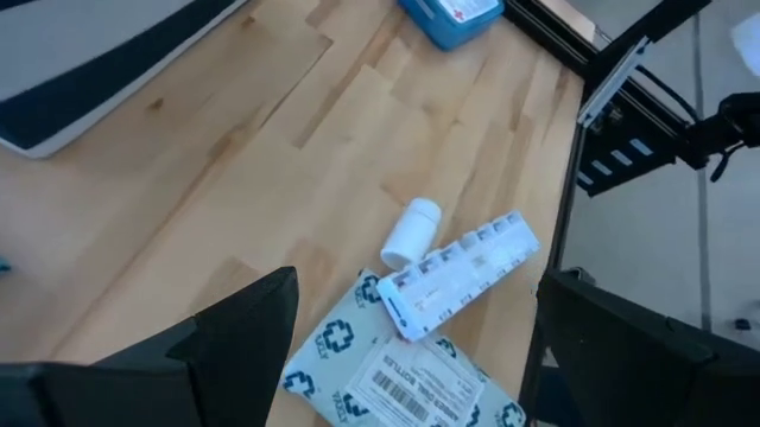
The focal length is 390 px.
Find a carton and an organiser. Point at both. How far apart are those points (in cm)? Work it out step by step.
Carton: pixel (398, 382), depth ~ 30.9 cm
Organiser: pixel (461, 272), depth ~ 35.6 cm
Difference in the image plane ~ 10.2 cm
Depth difference = 35.6 - 30.9 = 4.7 cm
Distance = sqrt(difference in the image plane**2 + depth difference**2) = sqrt(10.2**2 + 4.7**2) = 11.2 cm
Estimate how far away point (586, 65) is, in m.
0.661
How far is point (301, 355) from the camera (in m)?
0.291
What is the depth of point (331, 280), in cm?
36.4
